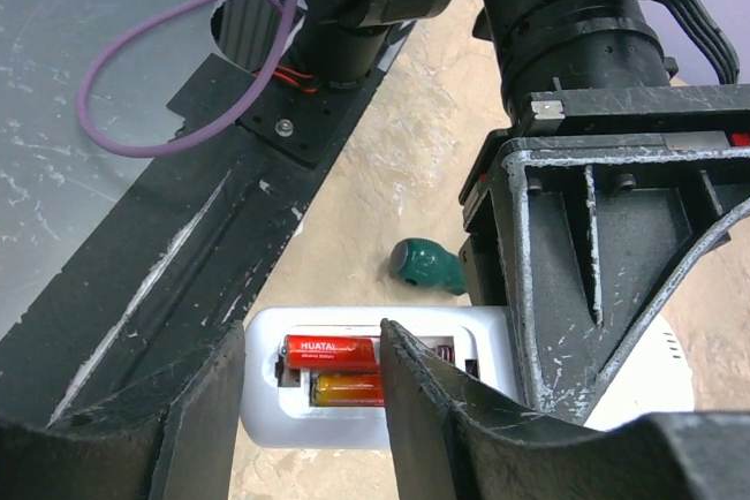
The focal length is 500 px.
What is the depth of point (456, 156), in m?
0.417
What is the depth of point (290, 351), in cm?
14.7
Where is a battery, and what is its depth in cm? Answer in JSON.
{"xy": [339, 389], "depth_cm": 14.8}
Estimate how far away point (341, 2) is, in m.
0.305
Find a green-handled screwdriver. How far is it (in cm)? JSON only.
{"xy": [423, 265], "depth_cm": 33.0}
